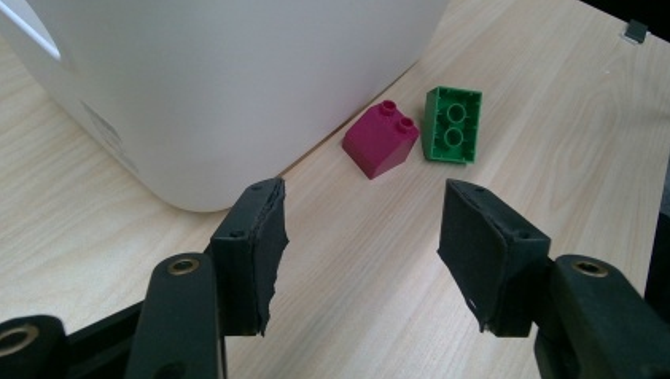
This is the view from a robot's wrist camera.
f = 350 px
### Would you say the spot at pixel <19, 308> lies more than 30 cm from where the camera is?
No

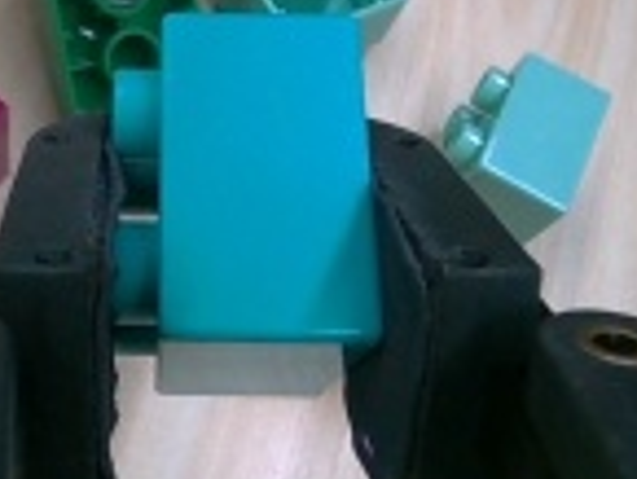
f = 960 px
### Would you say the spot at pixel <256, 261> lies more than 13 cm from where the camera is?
No

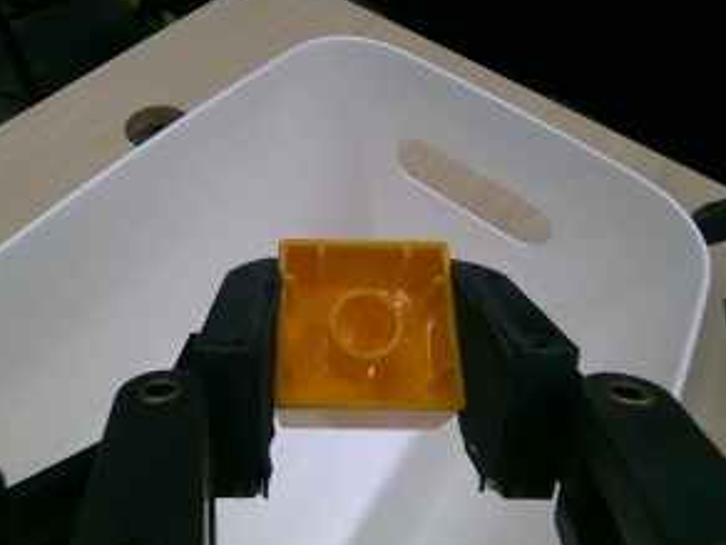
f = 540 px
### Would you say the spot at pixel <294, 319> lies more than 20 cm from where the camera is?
No

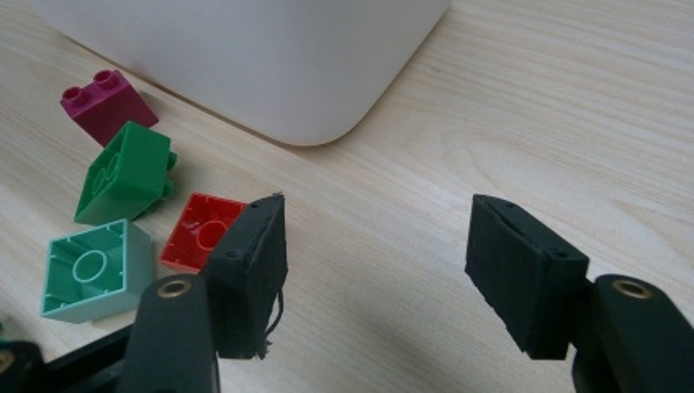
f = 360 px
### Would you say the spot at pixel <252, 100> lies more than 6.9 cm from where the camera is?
Yes

